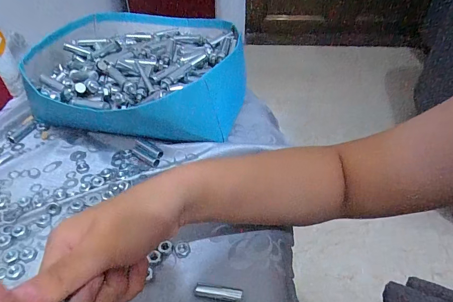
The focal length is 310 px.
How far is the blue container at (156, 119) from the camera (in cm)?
46.0
